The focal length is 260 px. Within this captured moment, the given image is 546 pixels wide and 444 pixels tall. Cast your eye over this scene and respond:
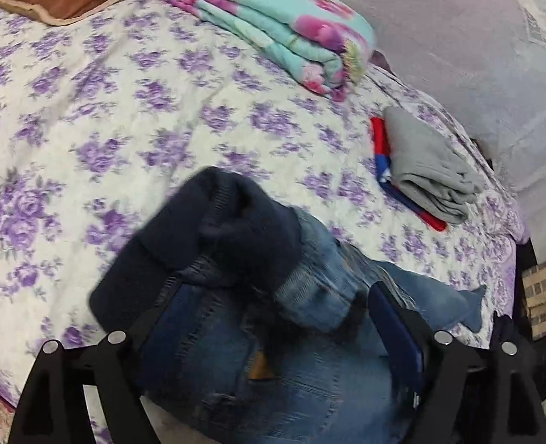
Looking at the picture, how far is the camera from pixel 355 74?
0.379 metres

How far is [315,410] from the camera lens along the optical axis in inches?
6.53

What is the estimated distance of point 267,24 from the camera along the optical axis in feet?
1.158

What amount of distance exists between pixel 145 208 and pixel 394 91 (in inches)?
29.49

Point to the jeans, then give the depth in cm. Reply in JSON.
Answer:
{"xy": [303, 396], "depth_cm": 16.8}

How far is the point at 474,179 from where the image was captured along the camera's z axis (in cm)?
39.8

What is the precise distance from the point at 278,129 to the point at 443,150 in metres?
0.349

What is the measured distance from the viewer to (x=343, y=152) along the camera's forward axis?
1.198ft

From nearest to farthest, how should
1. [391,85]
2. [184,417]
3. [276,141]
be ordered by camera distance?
[184,417] < [276,141] < [391,85]

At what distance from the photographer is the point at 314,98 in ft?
1.297

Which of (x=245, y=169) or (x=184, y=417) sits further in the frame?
(x=245, y=169)

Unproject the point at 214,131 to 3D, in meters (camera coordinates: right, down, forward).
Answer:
(-0.064, -0.098, 0.262)

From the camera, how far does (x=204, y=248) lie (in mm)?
141

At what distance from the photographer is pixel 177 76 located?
0.263 meters

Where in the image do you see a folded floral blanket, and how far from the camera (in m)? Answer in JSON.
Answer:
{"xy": [282, 27], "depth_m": 0.355}

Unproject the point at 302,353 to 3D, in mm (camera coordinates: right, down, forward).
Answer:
(23, 104, 183)

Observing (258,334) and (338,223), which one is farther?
(338,223)

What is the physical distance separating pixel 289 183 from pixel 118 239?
185 millimetres

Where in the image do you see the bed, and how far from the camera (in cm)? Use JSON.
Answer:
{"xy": [73, 119], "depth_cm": 17.5}

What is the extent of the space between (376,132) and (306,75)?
19.5 cm

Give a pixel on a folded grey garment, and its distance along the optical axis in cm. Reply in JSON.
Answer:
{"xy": [428, 170], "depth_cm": 36.7}
